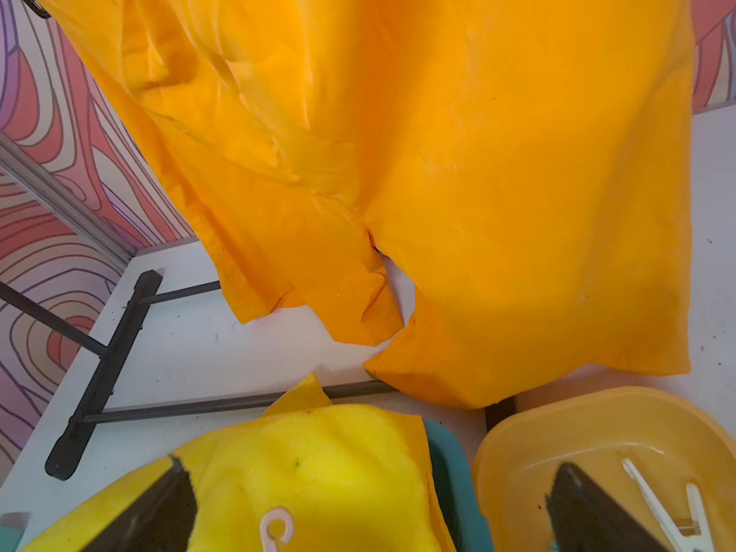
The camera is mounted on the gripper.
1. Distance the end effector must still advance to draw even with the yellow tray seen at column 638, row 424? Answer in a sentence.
The forward offset of the yellow tray seen at column 638, row 424 from the gripper's fingertips along the tool axis is 15.6 centimetres.
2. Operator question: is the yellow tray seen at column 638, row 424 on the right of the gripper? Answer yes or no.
Yes
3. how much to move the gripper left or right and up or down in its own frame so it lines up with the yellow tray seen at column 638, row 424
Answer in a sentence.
Aligning the claw with the yellow tray seen at column 638, row 424 in the gripper's own frame takes 19.7 centimetres right and 15.0 centimetres down.
